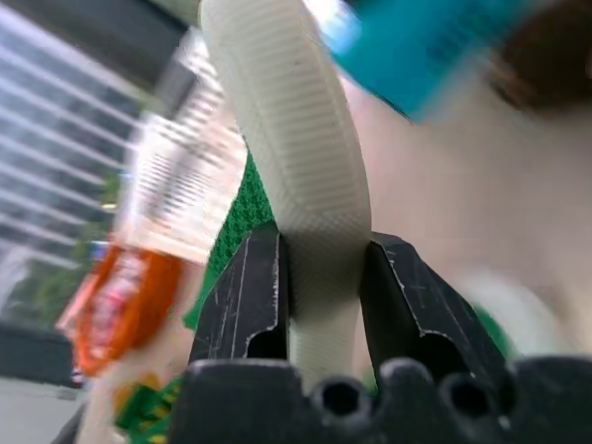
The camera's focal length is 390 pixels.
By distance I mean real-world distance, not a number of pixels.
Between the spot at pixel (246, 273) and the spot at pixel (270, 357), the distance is 0.6in.
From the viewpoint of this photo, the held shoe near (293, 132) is 3.1in away.
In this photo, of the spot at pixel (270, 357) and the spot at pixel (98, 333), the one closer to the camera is the spot at pixel (270, 357).
